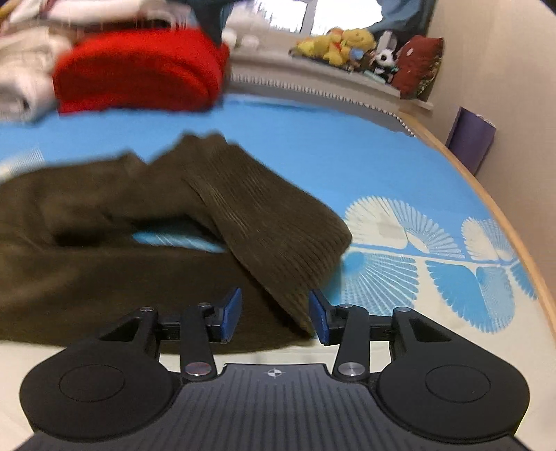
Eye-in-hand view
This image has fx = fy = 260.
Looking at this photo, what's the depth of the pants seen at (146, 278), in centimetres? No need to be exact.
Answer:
26
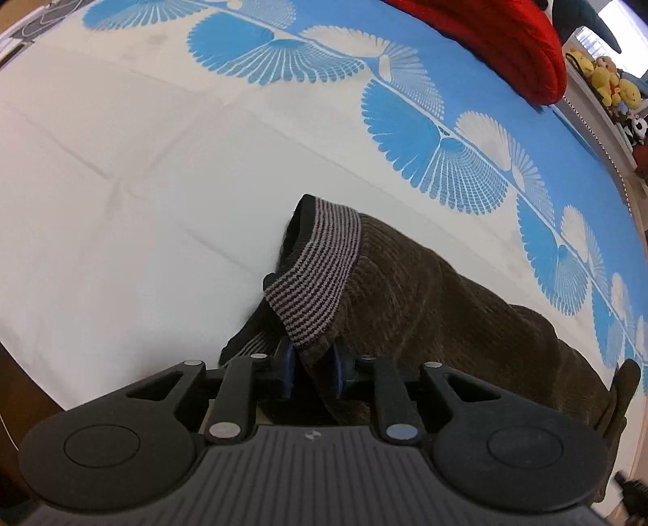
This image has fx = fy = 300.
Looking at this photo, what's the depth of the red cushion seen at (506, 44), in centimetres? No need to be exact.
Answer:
50
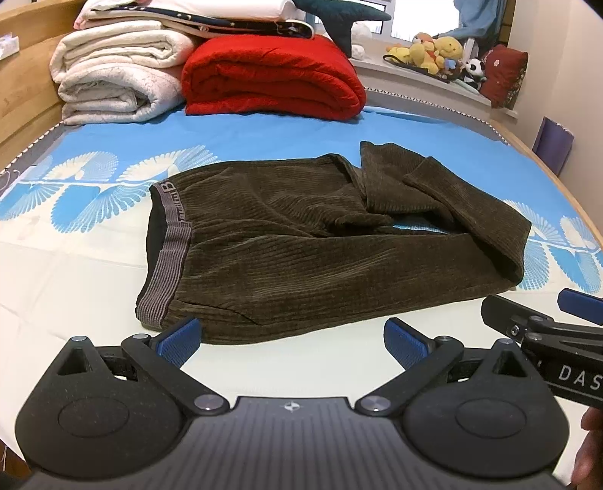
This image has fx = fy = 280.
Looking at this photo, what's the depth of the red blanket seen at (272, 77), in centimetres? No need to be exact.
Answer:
74
